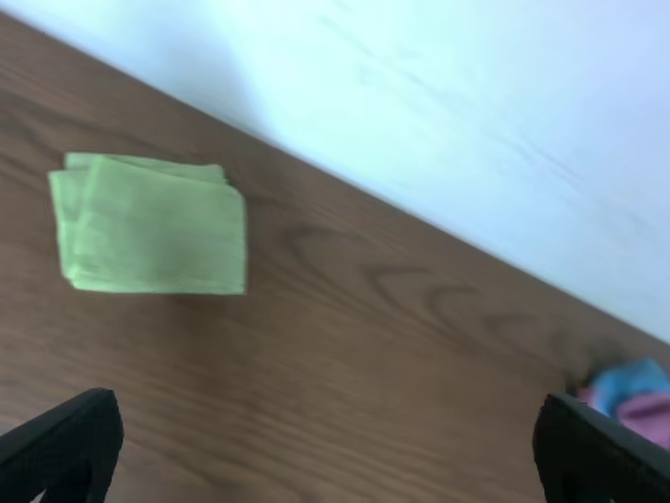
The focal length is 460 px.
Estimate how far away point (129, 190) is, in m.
0.380
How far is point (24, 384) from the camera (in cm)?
34.0
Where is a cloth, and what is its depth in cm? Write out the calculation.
Position in the image: (150, 214)
Endpoints: (58, 221), (245, 226)
Span in the image = sqrt((245 - 58)^2 + (226 - 221)^2) = 187 px
Real span: about 15.6 cm
Depth = focal length * real span / span in the image = 460 * 15.6 / 187 = 38.4 cm
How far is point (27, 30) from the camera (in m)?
0.427
